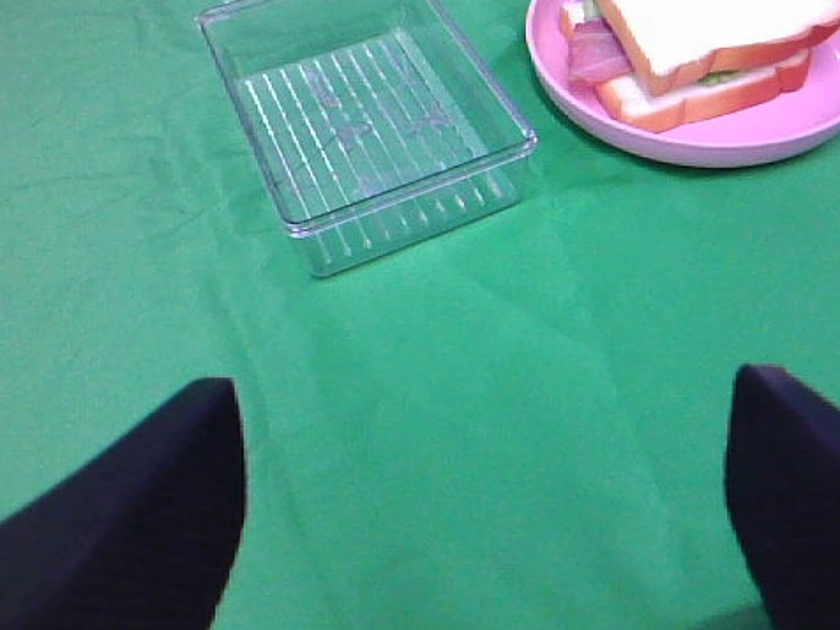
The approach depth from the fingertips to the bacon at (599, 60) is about 401 millimetres.
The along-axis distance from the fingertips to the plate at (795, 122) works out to 380 millimetres.
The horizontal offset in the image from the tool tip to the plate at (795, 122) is 186 millimetres to the right.
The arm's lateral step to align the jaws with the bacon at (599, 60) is 75 millimetres to the right.
